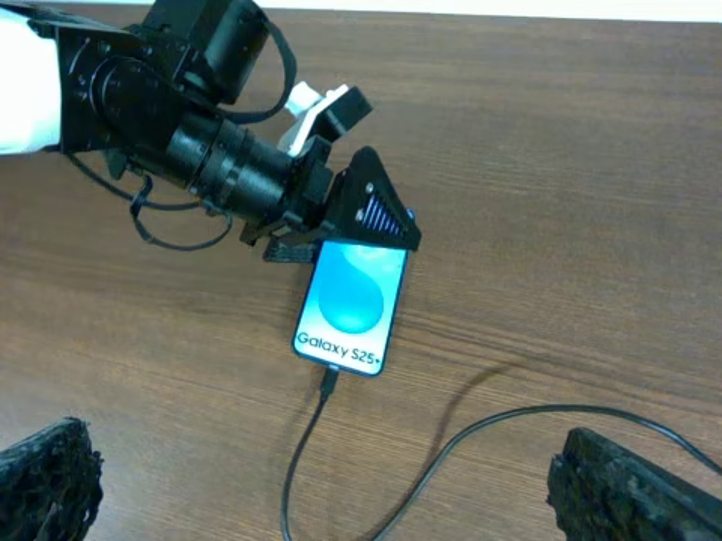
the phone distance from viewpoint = 402 millimetres
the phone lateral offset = right by 8 millimetres
